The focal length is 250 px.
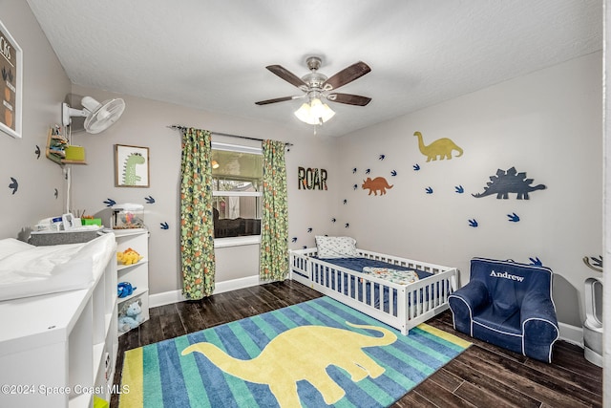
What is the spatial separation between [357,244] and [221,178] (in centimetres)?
245

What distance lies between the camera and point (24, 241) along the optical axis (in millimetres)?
1493

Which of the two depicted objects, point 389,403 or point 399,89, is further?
point 399,89

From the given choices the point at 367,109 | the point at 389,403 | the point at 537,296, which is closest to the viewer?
the point at 389,403

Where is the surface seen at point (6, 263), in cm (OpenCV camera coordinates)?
(-108, 21, 90)

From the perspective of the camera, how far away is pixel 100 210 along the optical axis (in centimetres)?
271

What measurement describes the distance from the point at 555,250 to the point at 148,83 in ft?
14.2

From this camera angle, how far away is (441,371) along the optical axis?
1847 mm

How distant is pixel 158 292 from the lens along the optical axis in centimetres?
304

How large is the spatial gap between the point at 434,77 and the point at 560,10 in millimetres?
943

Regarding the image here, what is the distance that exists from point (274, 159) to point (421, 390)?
3.16 meters

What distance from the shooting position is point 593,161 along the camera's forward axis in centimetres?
212

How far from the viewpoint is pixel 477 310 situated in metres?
2.35

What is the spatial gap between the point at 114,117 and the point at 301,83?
5.63 feet

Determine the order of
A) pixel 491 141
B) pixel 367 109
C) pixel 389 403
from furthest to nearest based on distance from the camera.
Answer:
pixel 367 109 > pixel 491 141 > pixel 389 403

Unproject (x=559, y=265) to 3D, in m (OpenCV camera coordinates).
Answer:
(2.35, 0.56, 2.30)

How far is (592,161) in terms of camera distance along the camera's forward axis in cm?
213

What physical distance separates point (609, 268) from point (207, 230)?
10.9 feet

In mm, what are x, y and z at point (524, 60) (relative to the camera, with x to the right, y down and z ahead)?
(1942, -1269, 2211)

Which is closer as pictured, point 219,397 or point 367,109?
point 219,397

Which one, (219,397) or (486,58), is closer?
(219,397)

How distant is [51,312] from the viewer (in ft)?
2.29

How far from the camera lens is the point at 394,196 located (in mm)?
3672
